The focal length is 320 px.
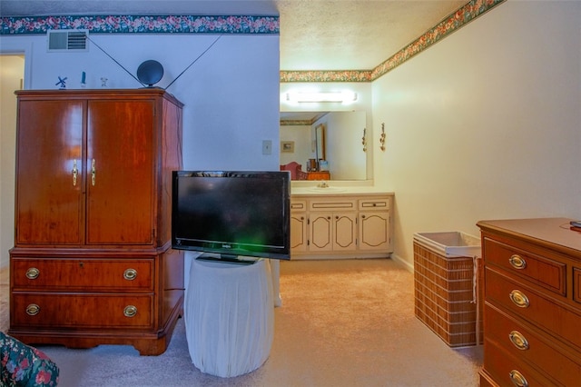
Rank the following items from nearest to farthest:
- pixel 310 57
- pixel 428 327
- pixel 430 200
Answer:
pixel 428 327
pixel 430 200
pixel 310 57

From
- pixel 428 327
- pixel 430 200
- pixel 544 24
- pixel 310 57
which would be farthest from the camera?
pixel 310 57

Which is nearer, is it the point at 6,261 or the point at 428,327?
the point at 428,327

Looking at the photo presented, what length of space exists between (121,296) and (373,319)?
172 cm

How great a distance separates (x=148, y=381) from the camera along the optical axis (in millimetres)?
1715

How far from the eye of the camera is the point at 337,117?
13.9ft

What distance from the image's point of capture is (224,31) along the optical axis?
2.56 meters

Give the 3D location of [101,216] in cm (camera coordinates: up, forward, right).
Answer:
(-14, 199, -116)

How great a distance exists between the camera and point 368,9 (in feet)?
8.26

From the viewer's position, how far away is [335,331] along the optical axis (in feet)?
7.31

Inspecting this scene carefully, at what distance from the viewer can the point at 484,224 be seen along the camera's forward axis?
158cm

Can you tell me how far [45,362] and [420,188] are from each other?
304 cm

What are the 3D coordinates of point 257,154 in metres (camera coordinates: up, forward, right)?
(0.31, 2.58, -0.26)

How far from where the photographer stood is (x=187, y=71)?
100 inches

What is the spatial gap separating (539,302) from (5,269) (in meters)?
4.62

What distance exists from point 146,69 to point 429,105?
242 centimetres

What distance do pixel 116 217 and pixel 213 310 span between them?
0.85 metres

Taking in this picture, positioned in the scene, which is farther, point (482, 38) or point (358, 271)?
point (358, 271)

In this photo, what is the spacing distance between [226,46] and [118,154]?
122 centimetres

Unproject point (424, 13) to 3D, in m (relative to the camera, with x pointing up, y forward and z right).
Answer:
(1.45, 2.61, 1.08)

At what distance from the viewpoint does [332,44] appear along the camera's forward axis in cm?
321

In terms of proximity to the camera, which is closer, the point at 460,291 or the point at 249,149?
the point at 460,291

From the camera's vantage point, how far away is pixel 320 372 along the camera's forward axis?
177 centimetres
